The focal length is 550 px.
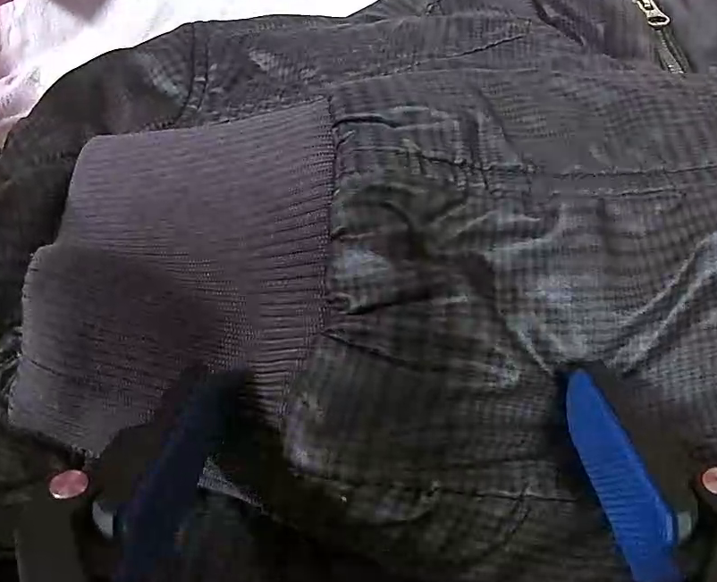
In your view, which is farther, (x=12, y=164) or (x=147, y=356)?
(x=12, y=164)

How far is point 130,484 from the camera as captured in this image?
0.239 ft

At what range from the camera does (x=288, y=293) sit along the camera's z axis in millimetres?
121

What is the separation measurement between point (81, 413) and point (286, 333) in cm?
5.6

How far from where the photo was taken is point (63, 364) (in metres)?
0.12

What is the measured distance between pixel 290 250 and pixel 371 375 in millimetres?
34

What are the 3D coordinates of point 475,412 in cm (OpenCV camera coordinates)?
(2.3, 2.5, 10.8)

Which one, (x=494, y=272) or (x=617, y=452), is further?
(x=494, y=272)

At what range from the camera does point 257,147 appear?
13.3cm

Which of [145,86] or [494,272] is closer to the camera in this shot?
[494,272]

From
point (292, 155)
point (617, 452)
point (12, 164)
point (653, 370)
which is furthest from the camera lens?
point (12, 164)

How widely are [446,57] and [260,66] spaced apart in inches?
2.56

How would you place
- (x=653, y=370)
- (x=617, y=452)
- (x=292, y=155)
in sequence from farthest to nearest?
(x=292, y=155) > (x=653, y=370) > (x=617, y=452)

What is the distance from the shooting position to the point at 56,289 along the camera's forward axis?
0.12 metres

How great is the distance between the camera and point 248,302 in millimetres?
123

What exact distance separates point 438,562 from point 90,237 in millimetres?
114

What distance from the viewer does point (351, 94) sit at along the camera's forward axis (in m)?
0.14

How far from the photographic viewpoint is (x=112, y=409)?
119mm

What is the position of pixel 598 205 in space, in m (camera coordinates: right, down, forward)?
(0.057, -0.020, 0.121)

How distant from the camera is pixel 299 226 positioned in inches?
4.85

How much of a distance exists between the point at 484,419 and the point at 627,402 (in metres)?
0.03

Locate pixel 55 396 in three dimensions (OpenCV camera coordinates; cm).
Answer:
(-7.5, 2.8, 12.0)

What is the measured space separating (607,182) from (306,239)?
2.91 inches
